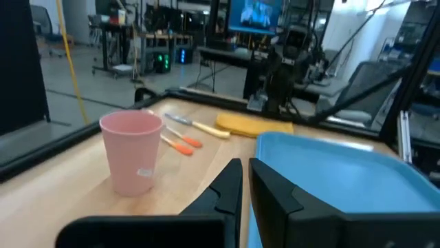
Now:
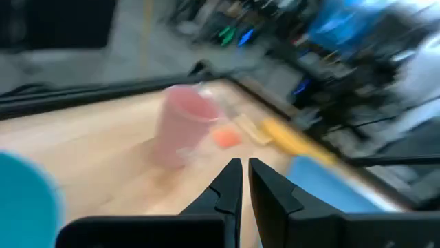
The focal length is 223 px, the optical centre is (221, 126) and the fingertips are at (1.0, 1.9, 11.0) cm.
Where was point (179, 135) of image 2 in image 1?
[130, 156]
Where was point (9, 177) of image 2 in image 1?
out of view
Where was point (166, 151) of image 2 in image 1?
[127, 179]
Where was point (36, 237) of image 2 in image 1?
out of view
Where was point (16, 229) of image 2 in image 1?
out of view
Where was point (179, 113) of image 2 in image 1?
[118, 135]
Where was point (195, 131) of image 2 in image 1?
[147, 147]
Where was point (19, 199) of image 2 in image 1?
out of view
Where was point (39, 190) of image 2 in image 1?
out of view
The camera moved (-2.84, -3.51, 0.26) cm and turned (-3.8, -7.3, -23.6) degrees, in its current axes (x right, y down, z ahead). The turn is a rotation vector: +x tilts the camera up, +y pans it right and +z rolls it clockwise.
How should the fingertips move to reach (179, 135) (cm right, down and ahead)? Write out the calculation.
In image 1: (130, 156)
Lens distortion: small
With the camera's turn undone = (130, 156) rotated by (3.8, 7.3, 23.6) degrees = (160, 109)
Disparity in y = 109 - 135 = -26 px
Pixels from centre = 109 - 126 = -17 px
Depth = (focal length * move down - pixels from centre * move ahead) / disparity = (223 * (-3.51) - (-17) * 0.26) / (-26) = (-782.73 - (-4.42)) / (-26) = -778.31 / (-26) = 29.9 cm
Right of the camera = (x - centre x) * depth / focal length = (179 - 221) * 29.9 / 223 = -5.6 cm
Down from the camera = (y - centre y) * depth / focal length = (135 - 126) * 29.9 / 223 = 1.2 cm
From the fingertips = (right, down, depth) - fingertips = (-5.6, 1.2, 29.9) - (1.0, 1.9, 11.0) = (-6.6, -0.7, 18.9) cm
Would the fingertips close on that exact spot? no
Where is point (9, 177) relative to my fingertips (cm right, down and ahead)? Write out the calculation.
In image 1: out of view, so can't triangulate
Depth by eye ≈ 16.6 cm
Right of the camera ≈ -16.0 cm
Down from the camera ≈ 3.8 cm
From the fingertips = (right, down, depth) - fingertips = (-16.0, 3.8, 16.6) - (1.0, 1.9, 11.0) = (-17.0, 1.9, 5.6) cm
Would the fingertips close on that exact spot? no
